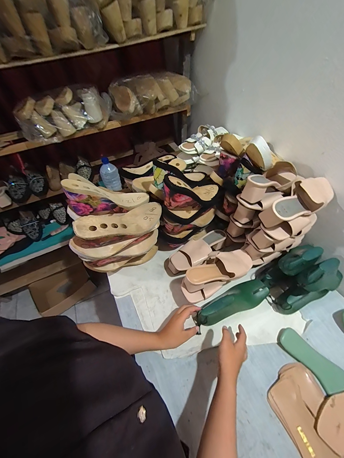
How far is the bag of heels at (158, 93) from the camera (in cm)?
82.0
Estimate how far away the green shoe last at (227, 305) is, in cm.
56.0
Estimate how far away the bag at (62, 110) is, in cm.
72.4
